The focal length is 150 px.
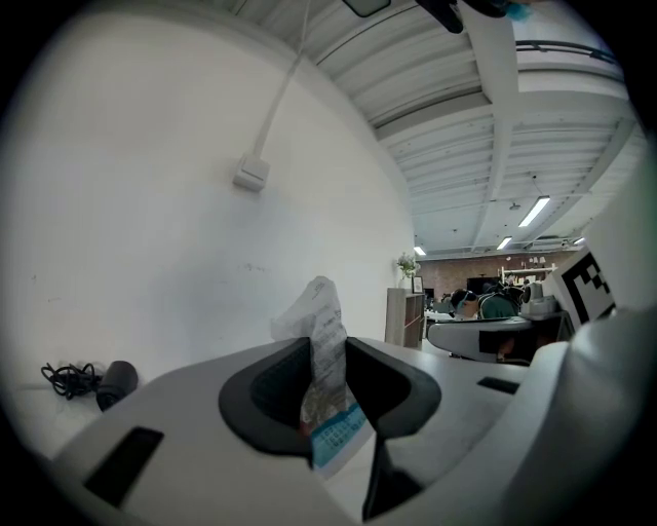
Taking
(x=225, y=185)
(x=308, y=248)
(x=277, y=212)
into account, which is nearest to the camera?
(x=225, y=185)

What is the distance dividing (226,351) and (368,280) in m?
0.735

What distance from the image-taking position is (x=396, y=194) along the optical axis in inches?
56.06

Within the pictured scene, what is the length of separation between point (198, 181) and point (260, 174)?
0.529 feet

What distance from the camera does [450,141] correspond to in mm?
1183

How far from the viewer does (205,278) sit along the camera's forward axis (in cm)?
31.1

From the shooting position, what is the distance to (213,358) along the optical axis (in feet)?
0.982

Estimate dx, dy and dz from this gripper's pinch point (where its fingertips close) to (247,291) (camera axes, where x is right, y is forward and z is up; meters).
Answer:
(-0.219, 0.276, -0.021)

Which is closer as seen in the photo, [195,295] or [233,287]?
[195,295]

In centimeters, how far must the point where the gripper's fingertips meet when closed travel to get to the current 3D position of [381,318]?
99.1

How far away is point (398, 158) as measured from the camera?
63.48 inches

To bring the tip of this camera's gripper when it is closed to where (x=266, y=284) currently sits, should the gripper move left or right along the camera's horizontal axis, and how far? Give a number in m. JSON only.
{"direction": "left", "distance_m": 0.182}

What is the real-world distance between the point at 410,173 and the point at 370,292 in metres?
1.943

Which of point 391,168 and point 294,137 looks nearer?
point 294,137

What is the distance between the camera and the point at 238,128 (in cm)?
35.4

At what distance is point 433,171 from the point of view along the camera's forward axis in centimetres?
170.2

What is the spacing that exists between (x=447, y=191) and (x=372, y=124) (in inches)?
69.56

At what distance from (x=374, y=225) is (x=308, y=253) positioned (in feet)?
1.944

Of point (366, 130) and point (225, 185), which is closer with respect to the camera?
point (225, 185)

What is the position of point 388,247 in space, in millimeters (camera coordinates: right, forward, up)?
(461, 1117, 124)

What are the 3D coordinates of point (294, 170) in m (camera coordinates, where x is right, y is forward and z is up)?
(-0.120, 0.511, 0.342)

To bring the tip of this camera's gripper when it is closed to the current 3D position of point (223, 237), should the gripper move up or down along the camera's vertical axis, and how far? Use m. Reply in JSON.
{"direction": "up", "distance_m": 0.118}

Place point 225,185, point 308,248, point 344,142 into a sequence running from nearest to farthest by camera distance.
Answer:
point 225,185
point 308,248
point 344,142

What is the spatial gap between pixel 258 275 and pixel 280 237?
136 mm

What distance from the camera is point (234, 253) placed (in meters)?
0.366

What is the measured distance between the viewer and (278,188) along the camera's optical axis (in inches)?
18.32

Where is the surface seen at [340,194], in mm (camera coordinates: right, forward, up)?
(64, 710, 332)
